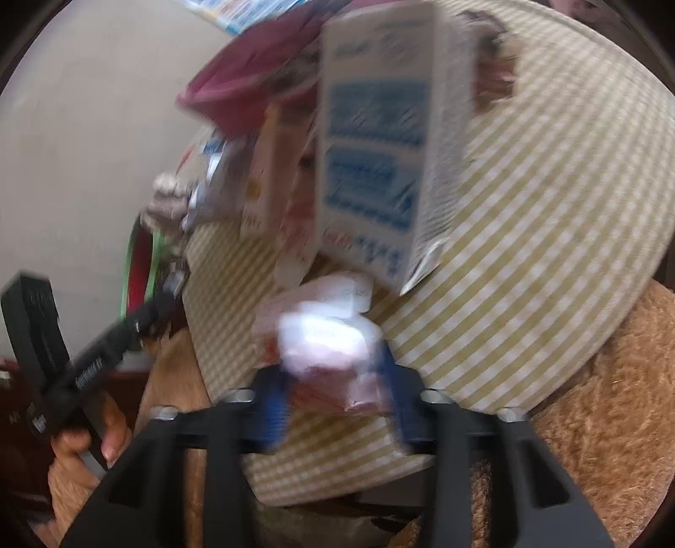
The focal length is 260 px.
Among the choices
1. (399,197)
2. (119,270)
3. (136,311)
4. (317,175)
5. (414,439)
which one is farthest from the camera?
(119,270)

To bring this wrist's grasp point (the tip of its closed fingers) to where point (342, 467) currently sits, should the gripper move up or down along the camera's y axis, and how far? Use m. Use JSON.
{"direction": "down", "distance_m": 0.076}

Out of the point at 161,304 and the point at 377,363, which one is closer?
the point at 377,363

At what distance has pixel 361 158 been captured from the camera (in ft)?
0.279

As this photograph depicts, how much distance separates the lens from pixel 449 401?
0.072 meters

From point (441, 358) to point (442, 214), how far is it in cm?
6.6

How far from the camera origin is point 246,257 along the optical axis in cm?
20.3

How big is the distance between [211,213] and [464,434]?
0.686 feet

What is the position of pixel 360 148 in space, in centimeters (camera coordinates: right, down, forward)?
(0.8, -4.8, 8.4)

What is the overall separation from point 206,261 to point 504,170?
0.261 m

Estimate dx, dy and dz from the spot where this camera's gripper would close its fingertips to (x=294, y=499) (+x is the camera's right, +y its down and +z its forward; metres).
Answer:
(-0.034, 0.126, 0.014)

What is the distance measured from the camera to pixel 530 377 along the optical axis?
0.088 m

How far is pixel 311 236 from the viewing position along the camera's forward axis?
142mm

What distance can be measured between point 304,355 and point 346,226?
0.054 meters

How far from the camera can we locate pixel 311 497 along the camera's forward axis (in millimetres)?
137

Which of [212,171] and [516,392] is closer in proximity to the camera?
[516,392]

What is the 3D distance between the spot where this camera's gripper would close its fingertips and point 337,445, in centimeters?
6.1

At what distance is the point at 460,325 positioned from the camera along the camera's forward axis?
0.365 ft

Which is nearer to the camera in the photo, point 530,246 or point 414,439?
point 414,439

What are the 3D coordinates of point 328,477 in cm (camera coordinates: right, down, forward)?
(-0.6, 12.5, 13.3)

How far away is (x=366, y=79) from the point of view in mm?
68

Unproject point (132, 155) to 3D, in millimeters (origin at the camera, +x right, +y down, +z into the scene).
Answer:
(-481, -300, 405)

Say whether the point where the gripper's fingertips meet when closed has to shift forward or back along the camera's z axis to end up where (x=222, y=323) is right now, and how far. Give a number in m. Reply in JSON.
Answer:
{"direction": "forward", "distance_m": 0.080}

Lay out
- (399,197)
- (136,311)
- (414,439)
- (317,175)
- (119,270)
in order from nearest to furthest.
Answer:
(414,439) < (399,197) < (317,175) < (136,311) < (119,270)

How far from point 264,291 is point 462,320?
135mm

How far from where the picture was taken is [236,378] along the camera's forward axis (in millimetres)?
190

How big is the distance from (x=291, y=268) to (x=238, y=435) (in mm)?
112
